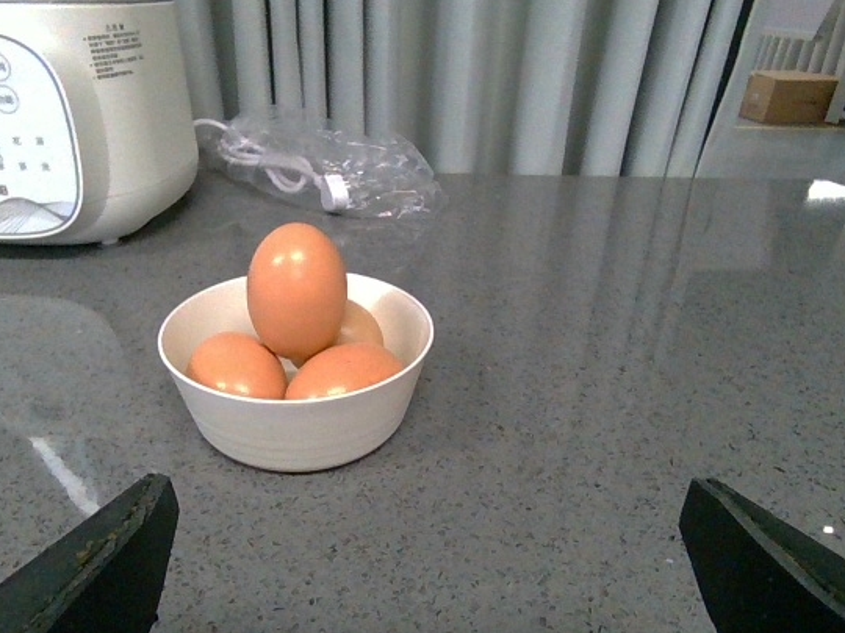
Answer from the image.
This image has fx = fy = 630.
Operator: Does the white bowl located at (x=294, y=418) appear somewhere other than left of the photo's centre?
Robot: no
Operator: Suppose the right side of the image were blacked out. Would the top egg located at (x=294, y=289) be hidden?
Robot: no
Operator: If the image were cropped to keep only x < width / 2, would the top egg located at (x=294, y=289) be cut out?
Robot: no
